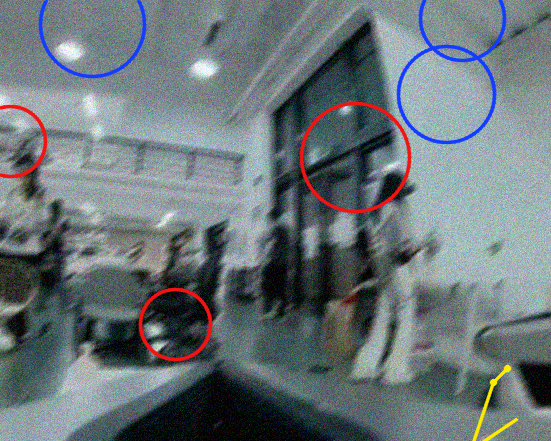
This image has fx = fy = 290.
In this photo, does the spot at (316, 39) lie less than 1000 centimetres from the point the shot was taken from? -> yes
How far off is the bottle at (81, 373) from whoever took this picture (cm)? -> 60 centimetres
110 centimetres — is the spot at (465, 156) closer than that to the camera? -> no
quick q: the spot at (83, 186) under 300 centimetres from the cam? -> no
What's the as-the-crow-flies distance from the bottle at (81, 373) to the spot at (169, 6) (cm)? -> 612 centimetres
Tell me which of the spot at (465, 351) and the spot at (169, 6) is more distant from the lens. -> the spot at (169, 6)
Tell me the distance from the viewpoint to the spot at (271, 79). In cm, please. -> 600 centimetres
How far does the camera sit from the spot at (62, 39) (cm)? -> 449 centimetres
